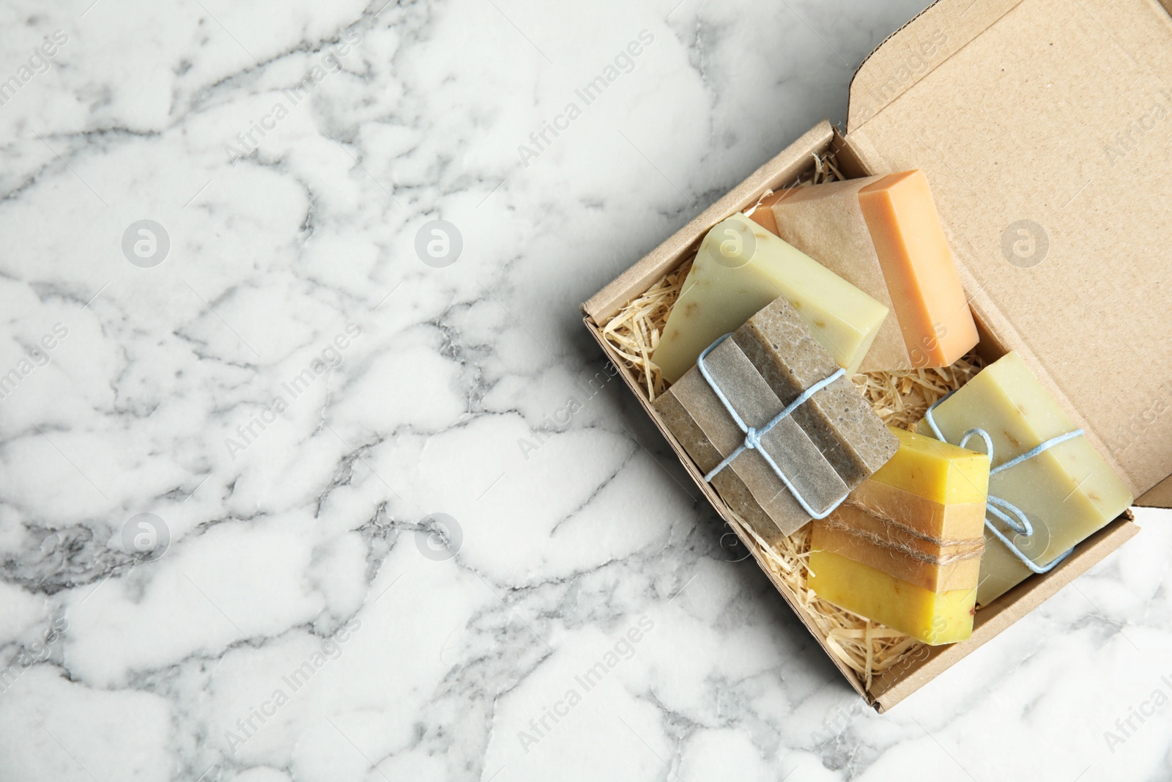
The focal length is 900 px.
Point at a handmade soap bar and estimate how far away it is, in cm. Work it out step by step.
Pixel: (1037, 480)
Opposite edges: (990, 365), (1061, 555)
Size in the image = sqrt((1061 - 990)^2 + (555 - 365)^2) = 203 px
Real size: about 8.4 cm
Depth = focal length * real size / size in the image = 900 * 8.4 / 203 = 37.2 cm
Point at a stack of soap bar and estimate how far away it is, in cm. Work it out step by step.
Pixel: (796, 442)
Opposite edges: (714, 351), (841, 498)
Size in the image = sqrt((841 - 714)^2 + (498 - 351)^2) = 194 px
Real size: about 7.7 cm
Depth = focal length * real size / size in the image = 900 * 7.7 / 194 = 35.7 cm
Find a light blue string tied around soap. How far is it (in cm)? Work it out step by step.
Pixel: (765, 430)
Opposite edges: (706, 348), (825, 517)
Size in the image = sqrt((825 - 706)^2 + (517 - 348)^2) = 207 px
Real size: about 8.2 cm
Depth = focal length * real size / size in the image = 900 * 8.2 / 207 = 35.7 cm
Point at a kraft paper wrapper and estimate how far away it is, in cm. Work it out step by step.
Pixel: (900, 550)
Opposite edges: (814, 525), (978, 574)
Size in the image = sqrt((978 - 814)^2 + (574 - 525)^2) = 171 px
Real size: about 7.0 cm
Depth = focal length * real size / size in the image = 900 * 7.0 / 171 = 36.8 cm
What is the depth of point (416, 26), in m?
0.414
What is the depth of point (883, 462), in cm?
35.3
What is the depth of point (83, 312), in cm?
39.4
